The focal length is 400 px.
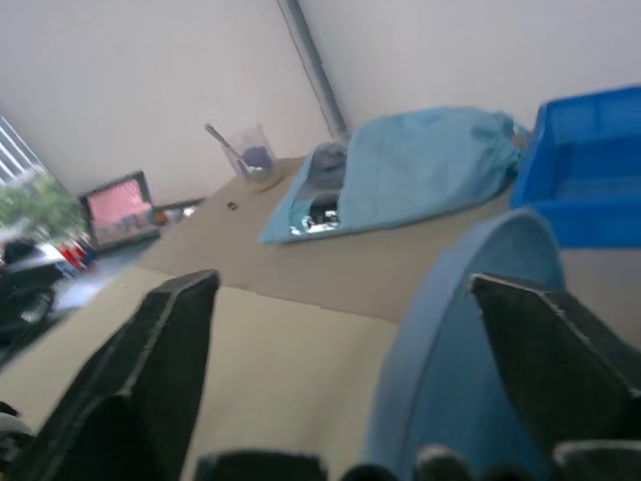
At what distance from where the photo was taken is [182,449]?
70 millimetres

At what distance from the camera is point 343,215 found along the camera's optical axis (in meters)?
0.518

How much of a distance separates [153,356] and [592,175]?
0.519m

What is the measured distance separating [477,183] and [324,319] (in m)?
0.233

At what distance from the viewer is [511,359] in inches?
3.35

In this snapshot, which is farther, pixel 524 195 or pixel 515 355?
pixel 524 195

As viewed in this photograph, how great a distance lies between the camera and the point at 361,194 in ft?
1.714

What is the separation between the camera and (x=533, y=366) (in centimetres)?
7.7

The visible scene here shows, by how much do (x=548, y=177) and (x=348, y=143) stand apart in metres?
0.297

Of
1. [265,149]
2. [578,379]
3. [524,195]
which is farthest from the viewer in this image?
[265,149]

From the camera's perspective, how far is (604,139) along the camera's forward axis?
0.468 metres

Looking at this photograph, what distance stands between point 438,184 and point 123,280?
0.589 meters

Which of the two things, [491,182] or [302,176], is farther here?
[302,176]

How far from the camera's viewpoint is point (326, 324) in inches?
16.54

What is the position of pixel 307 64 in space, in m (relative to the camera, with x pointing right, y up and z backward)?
(-0.009, 0.416, -0.933)

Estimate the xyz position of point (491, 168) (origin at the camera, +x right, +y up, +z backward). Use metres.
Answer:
(0.207, 0.082, -0.452)

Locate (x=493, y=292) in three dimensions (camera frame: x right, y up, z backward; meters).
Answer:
(0.043, -0.012, -0.093)

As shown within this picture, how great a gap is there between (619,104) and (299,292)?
433 millimetres

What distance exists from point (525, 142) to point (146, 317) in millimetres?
508

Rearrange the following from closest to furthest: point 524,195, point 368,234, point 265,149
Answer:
point 524,195, point 368,234, point 265,149

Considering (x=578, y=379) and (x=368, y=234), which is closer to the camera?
(x=578, y=379)

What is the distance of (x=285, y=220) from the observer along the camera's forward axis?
0.563 metres

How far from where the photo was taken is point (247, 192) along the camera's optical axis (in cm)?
84.2
